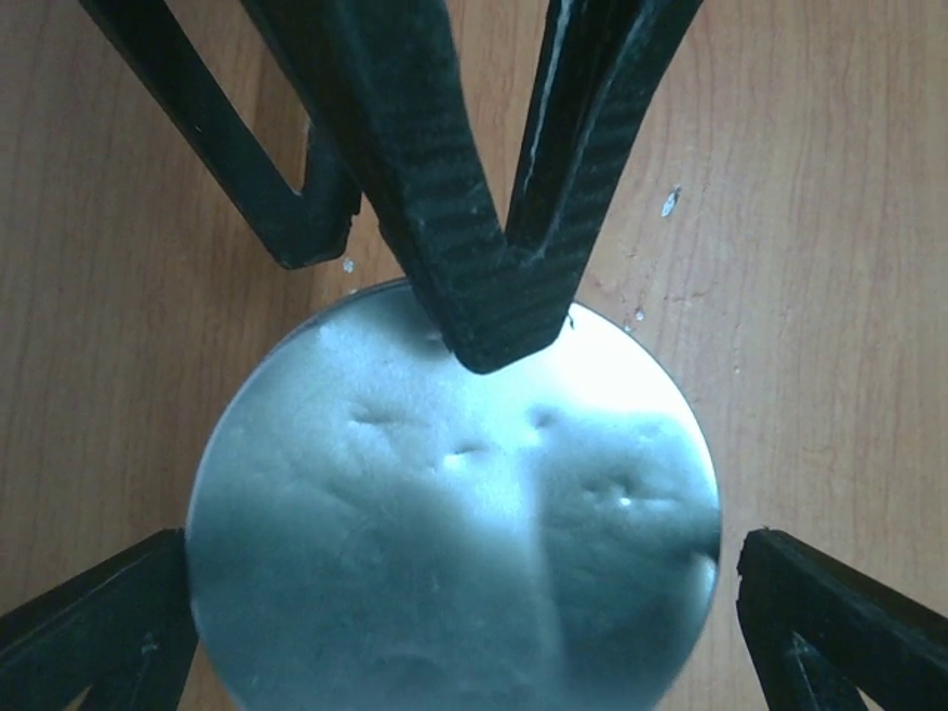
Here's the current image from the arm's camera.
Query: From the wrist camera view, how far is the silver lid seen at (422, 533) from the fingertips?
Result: 1.4 cm.
